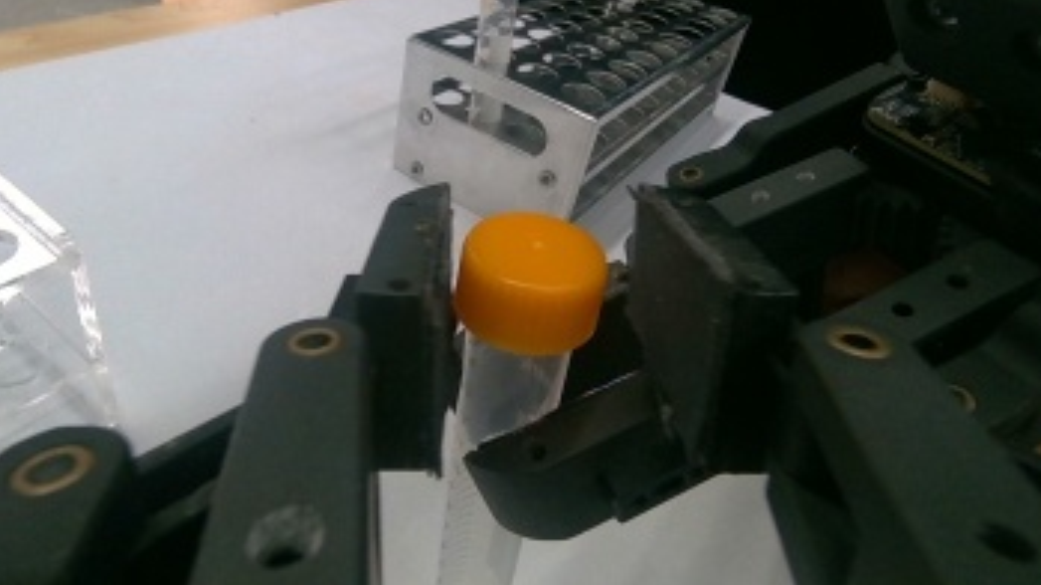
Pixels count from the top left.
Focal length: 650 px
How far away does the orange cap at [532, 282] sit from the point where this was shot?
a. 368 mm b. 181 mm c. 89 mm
c
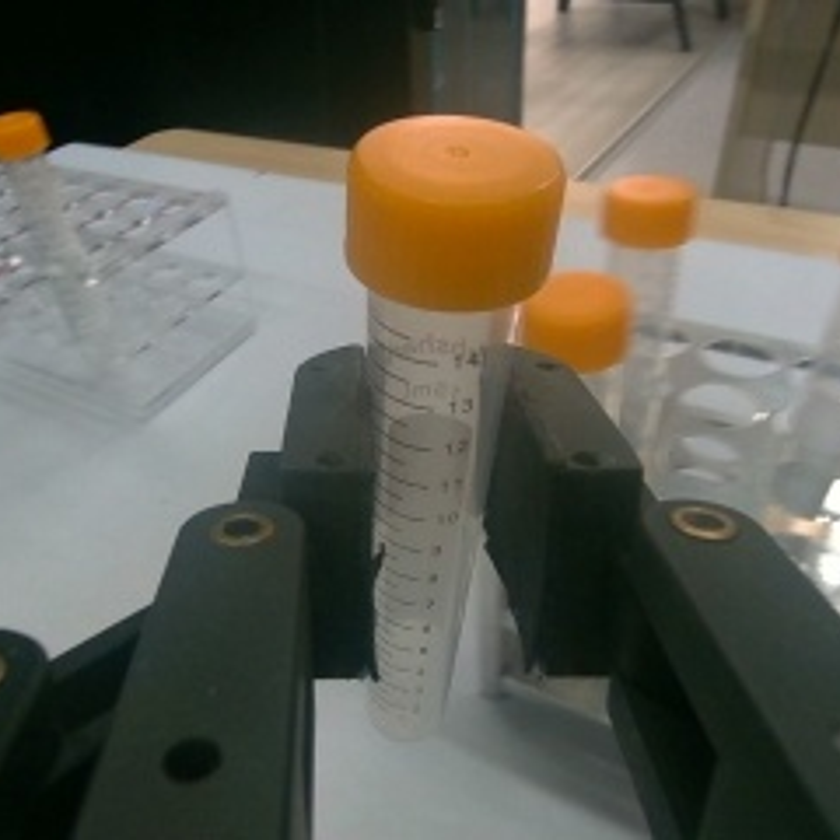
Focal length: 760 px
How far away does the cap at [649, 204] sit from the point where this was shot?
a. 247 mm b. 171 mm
b
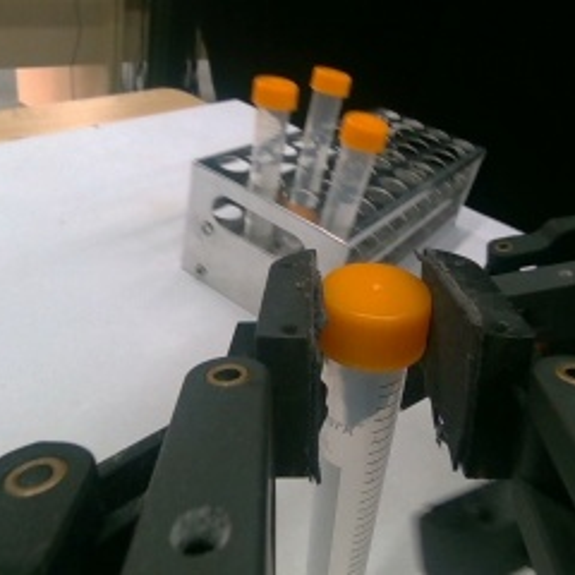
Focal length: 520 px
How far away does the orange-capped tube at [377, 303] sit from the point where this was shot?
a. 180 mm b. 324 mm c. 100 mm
c
